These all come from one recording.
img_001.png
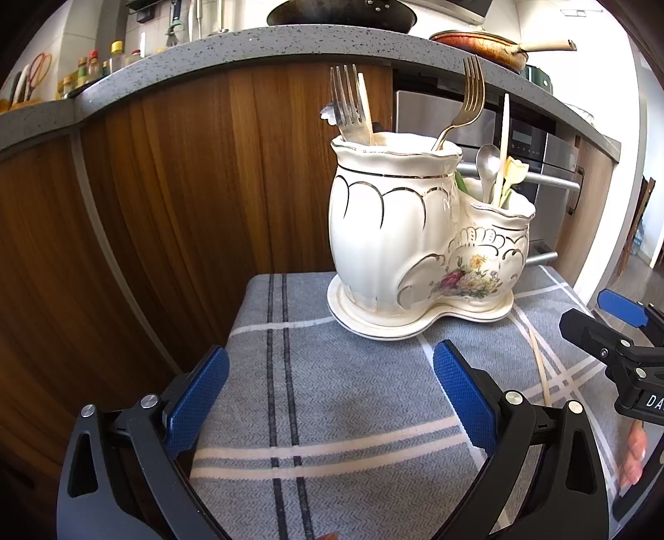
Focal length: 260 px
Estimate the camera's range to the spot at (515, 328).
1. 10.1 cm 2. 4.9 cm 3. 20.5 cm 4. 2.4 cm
3
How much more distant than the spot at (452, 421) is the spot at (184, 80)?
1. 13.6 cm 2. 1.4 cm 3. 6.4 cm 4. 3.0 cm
3
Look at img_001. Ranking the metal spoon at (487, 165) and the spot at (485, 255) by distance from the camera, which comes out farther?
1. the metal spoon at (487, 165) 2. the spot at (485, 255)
1
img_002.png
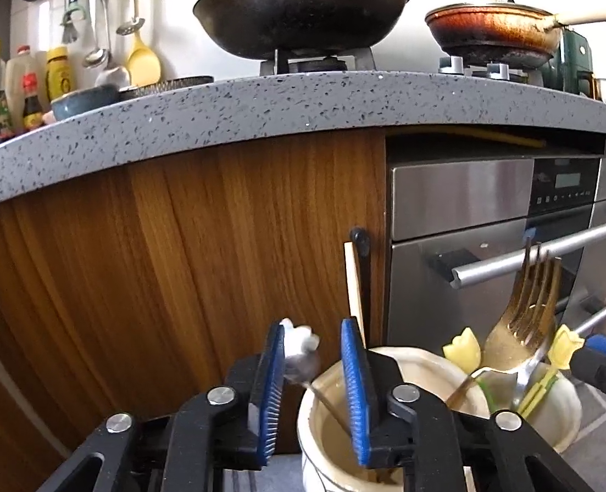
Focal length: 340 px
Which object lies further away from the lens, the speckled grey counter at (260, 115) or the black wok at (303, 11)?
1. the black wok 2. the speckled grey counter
1
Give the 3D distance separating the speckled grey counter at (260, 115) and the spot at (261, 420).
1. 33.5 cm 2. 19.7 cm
2
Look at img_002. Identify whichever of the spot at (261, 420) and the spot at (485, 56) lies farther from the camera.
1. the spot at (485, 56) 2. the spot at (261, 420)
1
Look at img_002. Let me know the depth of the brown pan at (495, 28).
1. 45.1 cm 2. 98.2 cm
1
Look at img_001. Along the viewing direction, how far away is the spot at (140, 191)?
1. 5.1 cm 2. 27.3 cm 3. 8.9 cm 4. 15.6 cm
2
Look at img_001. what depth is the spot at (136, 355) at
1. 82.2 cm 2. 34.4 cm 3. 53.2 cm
2
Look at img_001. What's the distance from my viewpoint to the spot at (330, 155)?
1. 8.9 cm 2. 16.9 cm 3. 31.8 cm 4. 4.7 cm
3
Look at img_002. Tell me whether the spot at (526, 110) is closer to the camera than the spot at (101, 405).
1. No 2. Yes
2
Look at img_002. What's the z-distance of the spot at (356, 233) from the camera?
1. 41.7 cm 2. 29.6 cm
2
